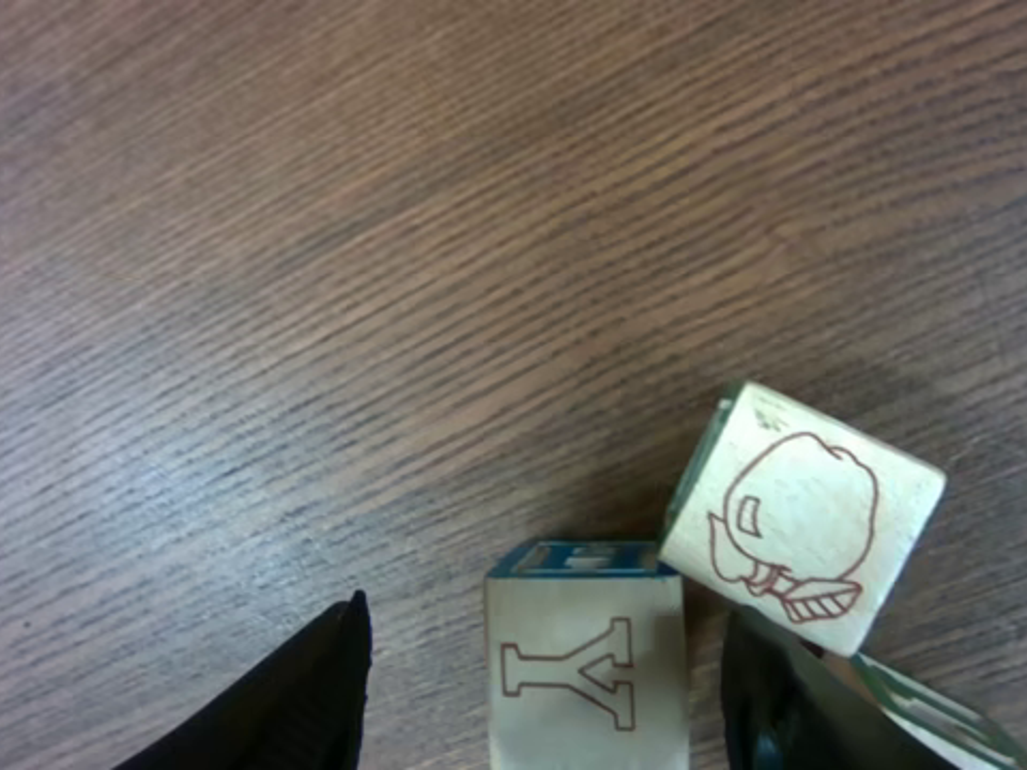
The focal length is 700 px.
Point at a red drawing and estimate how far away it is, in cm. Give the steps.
Position in the image: (559, 672)
Edge pixels: (501, 674), (619, 674)
Size in the image = 619 - 501 = 118 px
Actual size ~ 1.7 cm
Distance from the camera = focal length * actual size / size in the image = 700 * 1.7 / 118 = 10.1 cm
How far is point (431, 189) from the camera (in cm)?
13.8
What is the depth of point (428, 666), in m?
0.137
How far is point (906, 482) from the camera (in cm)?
9.4
